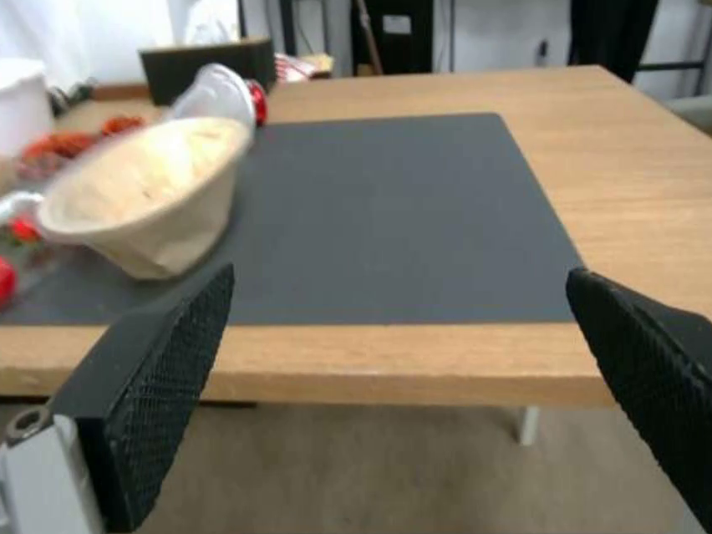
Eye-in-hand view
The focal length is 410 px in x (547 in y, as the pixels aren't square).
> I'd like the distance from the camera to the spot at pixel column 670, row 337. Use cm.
8.1 cm
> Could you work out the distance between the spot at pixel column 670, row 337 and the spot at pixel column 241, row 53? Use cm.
73.8 cm
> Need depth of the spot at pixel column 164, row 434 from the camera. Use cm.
8.1 cm
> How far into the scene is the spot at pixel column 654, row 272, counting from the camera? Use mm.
282 mm
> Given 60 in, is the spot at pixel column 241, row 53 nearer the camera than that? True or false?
true
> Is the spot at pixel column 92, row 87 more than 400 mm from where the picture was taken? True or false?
true
